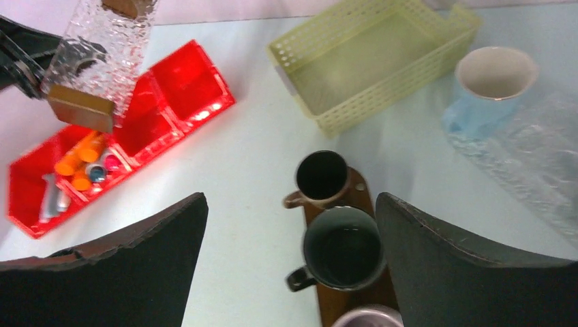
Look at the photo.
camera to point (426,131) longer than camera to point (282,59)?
Nope.

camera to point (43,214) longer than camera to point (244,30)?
Nope.

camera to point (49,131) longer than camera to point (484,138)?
Yep.

